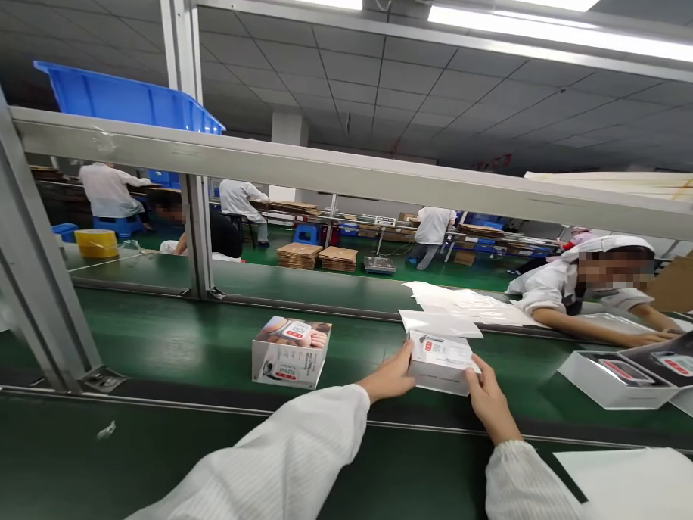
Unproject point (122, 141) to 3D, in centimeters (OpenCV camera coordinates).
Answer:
(-23.4, -16.5, 26.5)

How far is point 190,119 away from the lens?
1.052 feet

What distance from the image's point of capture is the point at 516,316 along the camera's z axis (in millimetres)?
834

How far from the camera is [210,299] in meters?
0.74

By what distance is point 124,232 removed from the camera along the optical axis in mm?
4181

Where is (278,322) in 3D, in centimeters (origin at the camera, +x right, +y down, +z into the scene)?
(-13.1, 16.1, 46.9)

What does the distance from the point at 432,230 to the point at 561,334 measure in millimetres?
2824

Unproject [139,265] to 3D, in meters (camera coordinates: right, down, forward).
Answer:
(-0.981, 0.035, 1.197)

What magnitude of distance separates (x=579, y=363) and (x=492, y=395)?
34.1 cm

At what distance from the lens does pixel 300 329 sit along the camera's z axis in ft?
1.48

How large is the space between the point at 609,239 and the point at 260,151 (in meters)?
1.22

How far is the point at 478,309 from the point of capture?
0.84m

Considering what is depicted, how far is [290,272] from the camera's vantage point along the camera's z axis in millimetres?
3087

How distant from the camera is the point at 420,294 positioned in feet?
3.10

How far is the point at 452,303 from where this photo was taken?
877mm
